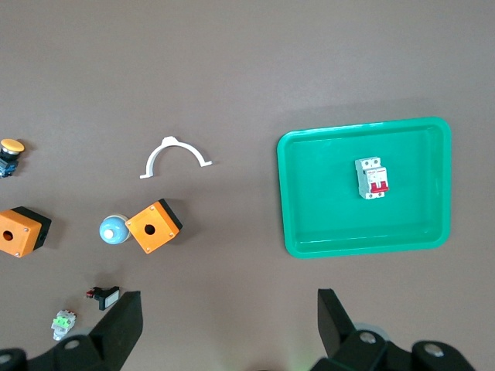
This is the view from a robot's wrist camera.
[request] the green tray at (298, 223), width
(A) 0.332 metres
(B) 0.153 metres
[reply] A
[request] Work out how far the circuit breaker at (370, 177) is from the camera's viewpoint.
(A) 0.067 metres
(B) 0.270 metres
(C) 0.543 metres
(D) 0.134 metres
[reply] C
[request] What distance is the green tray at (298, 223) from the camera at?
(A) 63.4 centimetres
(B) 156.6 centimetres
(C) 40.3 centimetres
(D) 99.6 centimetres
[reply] A
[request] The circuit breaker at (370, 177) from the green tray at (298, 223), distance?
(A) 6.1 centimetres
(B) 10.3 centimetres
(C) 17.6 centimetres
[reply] C
